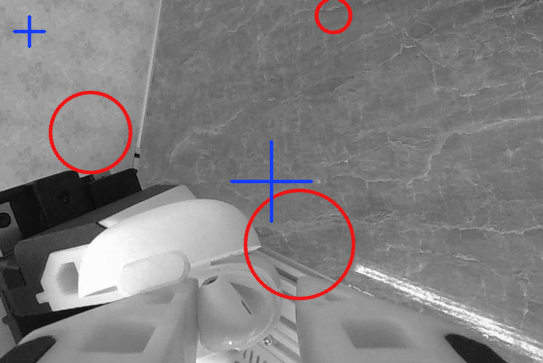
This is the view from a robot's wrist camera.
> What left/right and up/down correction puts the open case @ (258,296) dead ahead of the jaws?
Adjust 0.3 cm right and 0.2 cm down.
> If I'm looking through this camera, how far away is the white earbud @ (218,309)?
Roughly 8.9 cm from the viewpoint.
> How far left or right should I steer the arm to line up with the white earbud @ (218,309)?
Best guess: 0.7 cm left.
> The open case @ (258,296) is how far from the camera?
Around 9.5 cm.
